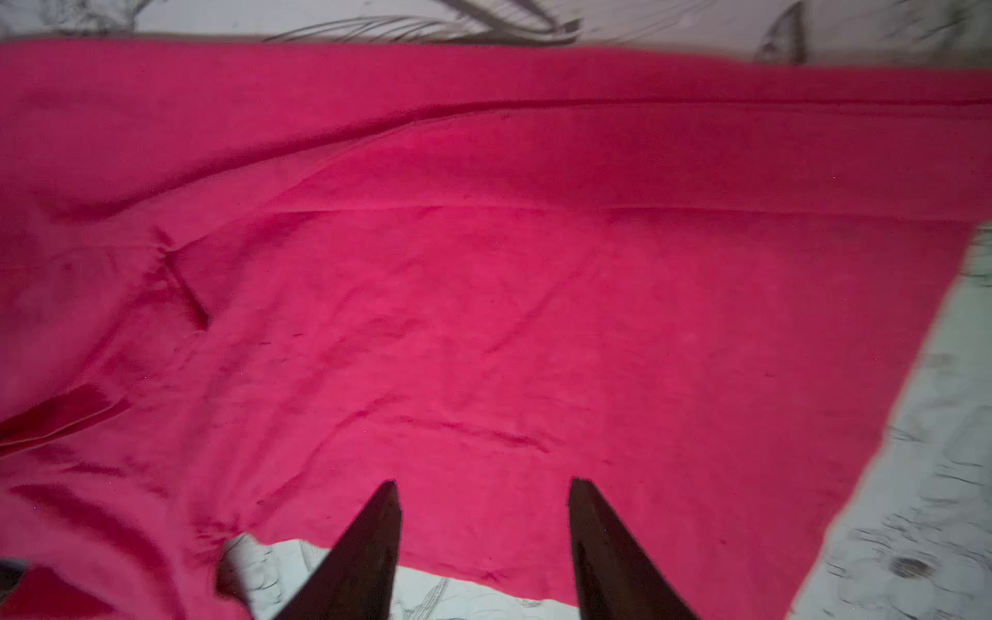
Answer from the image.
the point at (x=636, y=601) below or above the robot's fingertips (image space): Below.
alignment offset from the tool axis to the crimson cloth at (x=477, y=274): 0.8 cm left, 1.2 cm up.
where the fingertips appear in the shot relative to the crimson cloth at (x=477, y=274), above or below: Below.
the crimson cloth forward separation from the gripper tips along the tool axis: 12.5 cm.
